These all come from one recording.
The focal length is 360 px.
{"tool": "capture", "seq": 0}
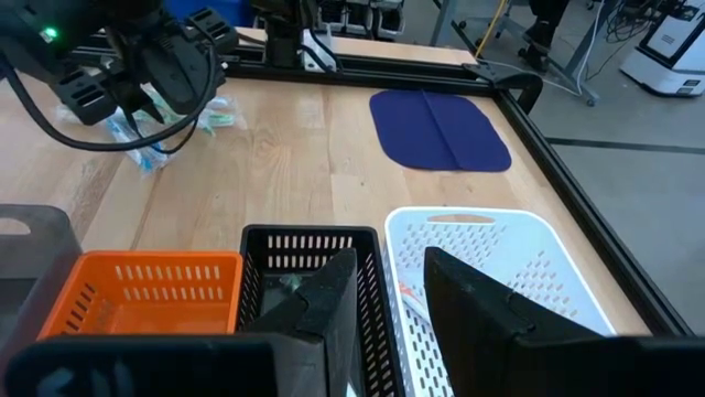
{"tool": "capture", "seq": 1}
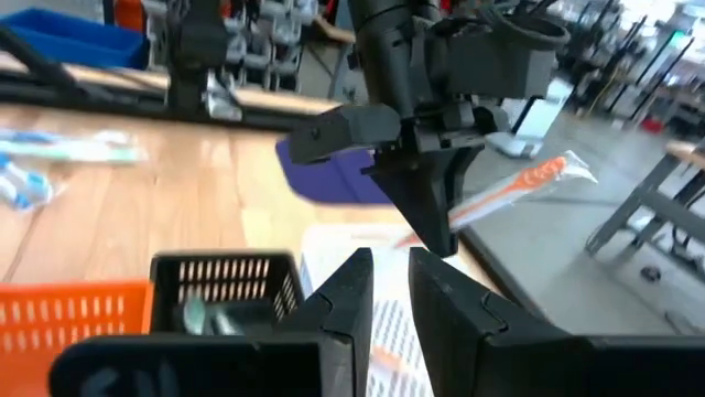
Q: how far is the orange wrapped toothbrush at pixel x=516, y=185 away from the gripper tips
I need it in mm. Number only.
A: 118
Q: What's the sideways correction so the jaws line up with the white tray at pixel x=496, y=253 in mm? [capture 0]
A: 124 right
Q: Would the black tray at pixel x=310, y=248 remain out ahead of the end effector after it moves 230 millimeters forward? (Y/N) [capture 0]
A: N.
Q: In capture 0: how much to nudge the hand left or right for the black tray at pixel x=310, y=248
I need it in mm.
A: 49 left
